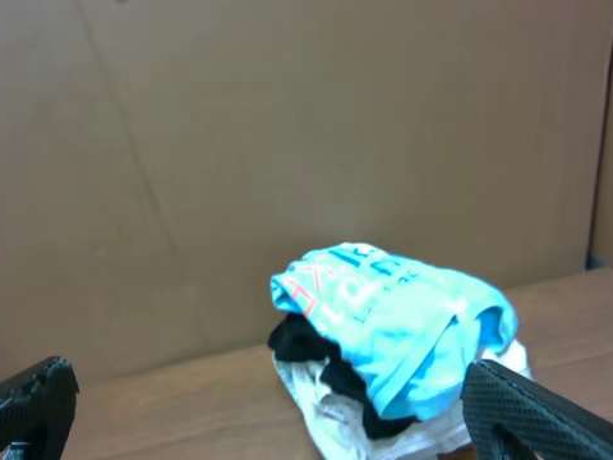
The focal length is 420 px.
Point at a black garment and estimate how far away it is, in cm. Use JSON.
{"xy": [299, 345], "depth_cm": 52.2}
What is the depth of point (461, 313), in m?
0.450
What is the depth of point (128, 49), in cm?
49.1
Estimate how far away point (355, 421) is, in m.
0.444
